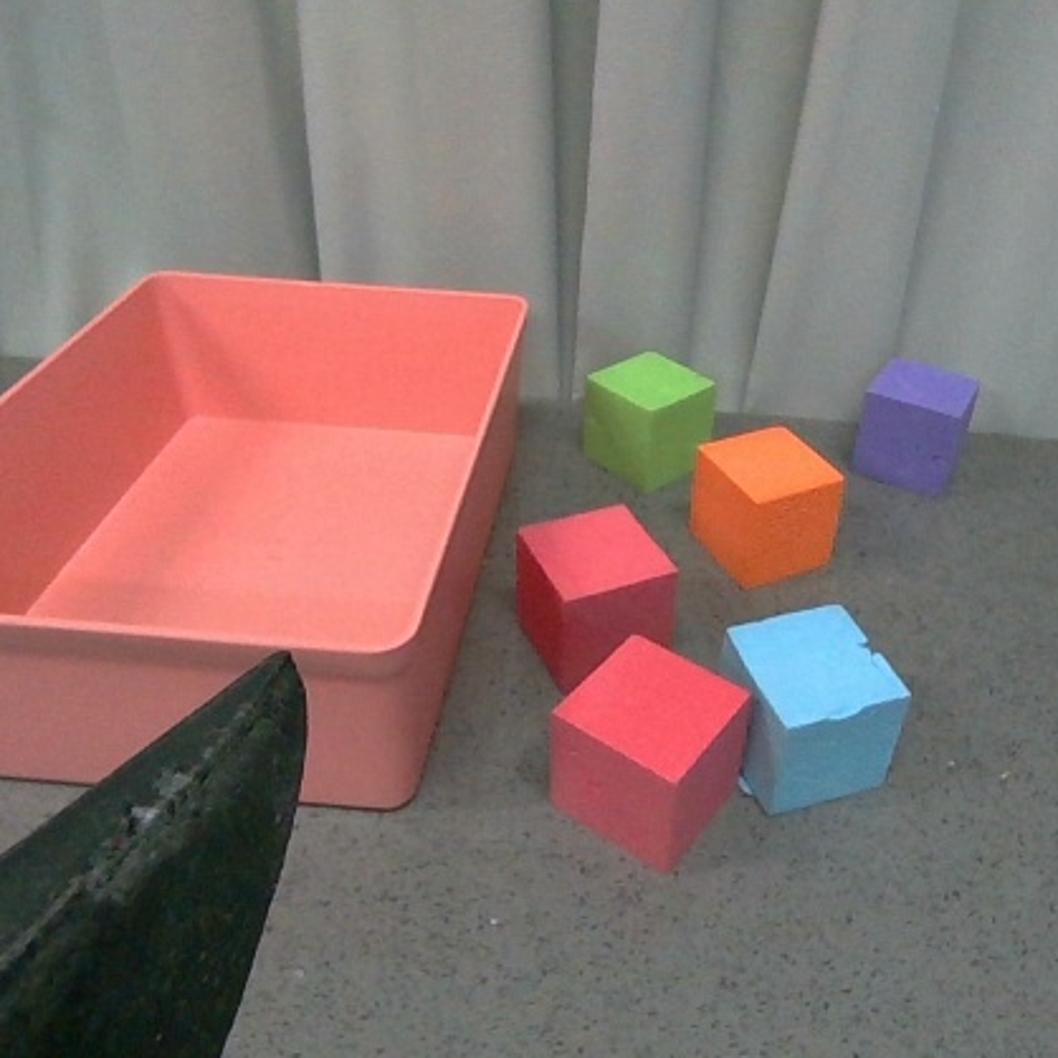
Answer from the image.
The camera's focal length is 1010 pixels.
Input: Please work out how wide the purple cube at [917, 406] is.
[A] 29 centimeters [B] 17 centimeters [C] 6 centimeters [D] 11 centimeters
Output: C
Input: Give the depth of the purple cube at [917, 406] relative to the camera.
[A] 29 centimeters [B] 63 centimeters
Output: B
